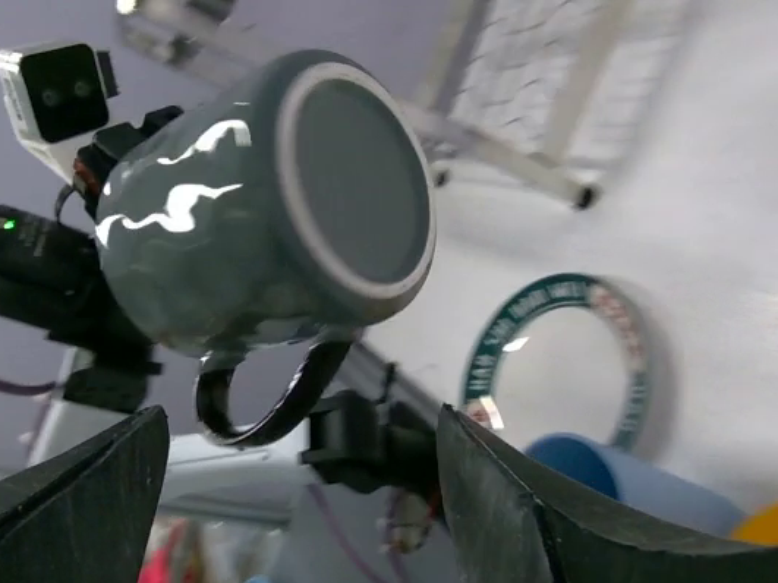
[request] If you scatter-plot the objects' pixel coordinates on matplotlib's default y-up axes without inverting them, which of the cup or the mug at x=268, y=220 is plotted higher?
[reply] the cup
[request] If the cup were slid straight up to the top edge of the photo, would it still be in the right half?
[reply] yes
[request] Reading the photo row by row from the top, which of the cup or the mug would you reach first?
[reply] the mug
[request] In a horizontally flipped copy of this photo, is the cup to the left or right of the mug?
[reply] left
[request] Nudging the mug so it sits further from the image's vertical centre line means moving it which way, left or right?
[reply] left
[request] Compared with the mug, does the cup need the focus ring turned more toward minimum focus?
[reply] no
